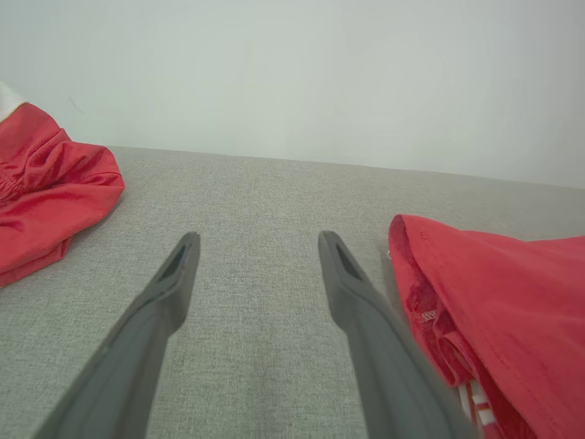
Input: Where in the image do you see a crumpled red-and-white garment, and how far from the camera (in centimeters)?
Output: [12, 200], 19.4 centimetres
